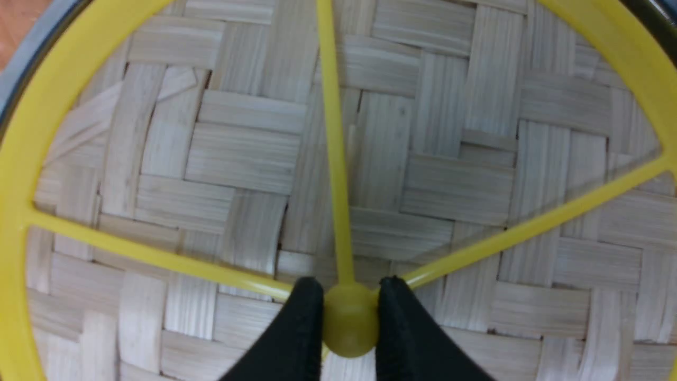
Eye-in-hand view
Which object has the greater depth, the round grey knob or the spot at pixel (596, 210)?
Not in this picture.
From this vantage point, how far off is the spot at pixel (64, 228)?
12.7 centimetres.
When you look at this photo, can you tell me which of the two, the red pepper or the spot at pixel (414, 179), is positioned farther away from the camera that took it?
No red pepper visible.
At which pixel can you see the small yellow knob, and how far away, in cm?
(349, 330), 10.2 centimetres
